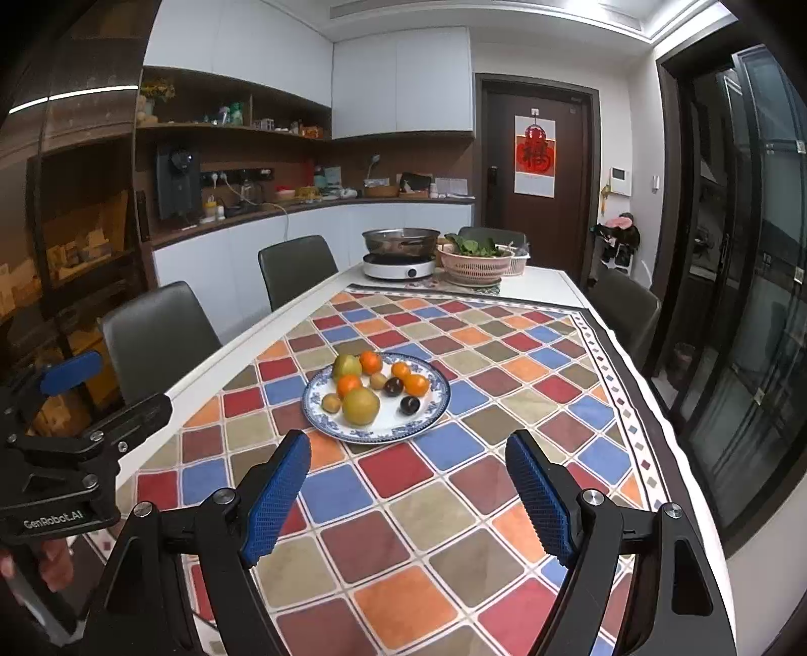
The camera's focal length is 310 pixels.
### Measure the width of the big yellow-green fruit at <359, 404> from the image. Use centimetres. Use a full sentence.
To fit around the big yellow-green fruit at <359, 404>, the fingers should spread 4.7 centimeters.

